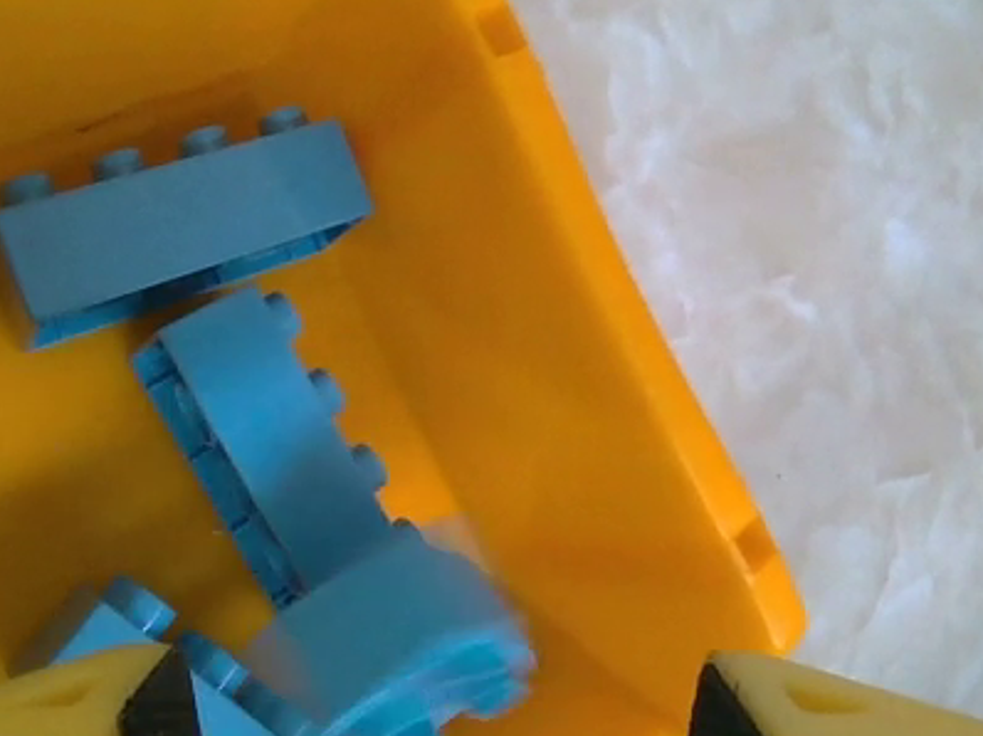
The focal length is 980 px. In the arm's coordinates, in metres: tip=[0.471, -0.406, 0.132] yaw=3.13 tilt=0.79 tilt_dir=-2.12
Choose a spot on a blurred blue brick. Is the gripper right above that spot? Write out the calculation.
Blurred blue brick: at (401, 643)
Going straight down, the gripper lands at: (227, 632)
Offset right in the picture ≈ 0.021 m
Offset up in the picture ≈ -0.001 m
Picture right, in the arm's axes = (cos(yaw), sin(yaw)) = (cos(3.13), sin(3.13)) = (-1.000, 0.012)
Picture up, in the arm's axes = (-sin(yaw), cos(yaw)) = (-0.012, -1.000)
Move = offset right × picture right + offset up × picture up = 0.021 × (-1.000, 0.012) + (-0.001) × (-0.012, -1.000) = (-0.021, 0.001) m
Goal = tip + move = (0.471, -0.406) + (-0.021, 0.001) = (0.450, -0.405) m
Length of the move = √((-0.021)² + 0.001²) = 0.021 m
Lined up (within 0.02 m)? 0.021 ≥ 0.02, so no
